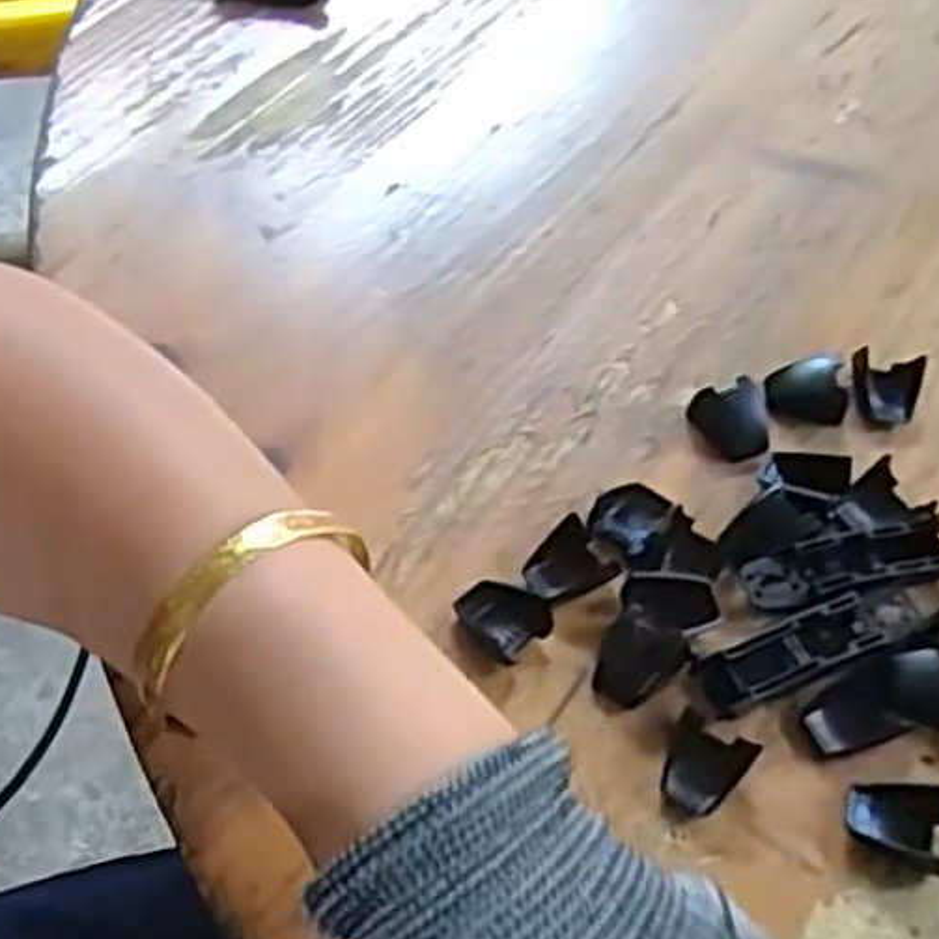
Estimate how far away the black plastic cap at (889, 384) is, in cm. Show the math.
Endpoints: (868, 349), (868, 426)
Physical span ≈ 2.3 cm
Span in the image = 426 - 349 = 77 px
Focal length ≈ 1170 px
Distance from the camera = focal length · physical span / span in the image = 1170 · 2.3 / 77 = 34.9 cm
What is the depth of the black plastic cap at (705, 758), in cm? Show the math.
Endpoints: (718, 735), (675, 818)
Physical span ≈ 2.2 cm
Span in the image = √((718 - 675)² + (818 - 735)²) = 93 px
Distance from the camera = focal length · physical span / span in the image = 1170 · 2.2 / 93 = 27.7 cm
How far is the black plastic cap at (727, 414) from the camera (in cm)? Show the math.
Endpoints: (716, 386), (740, 463)
Physical span ≈ 2.4 cm
Span in the image = √((740 - 716)² + (463 - 386)²) = 81 px
Distance from the camera = focal length · physical span / span in the image = 1170 · 2.4 / 81 = 34.7 cm
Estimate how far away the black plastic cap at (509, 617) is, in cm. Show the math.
Endpoints: (454, 622), (553, 622)
Physical span ≈ 2.6 cm
Span in the image = 553 - 454 = 99 px
Distance from the camera = focal length · physical span / span in the image = 1170 · 2.6 / 99 = 30.7 cm
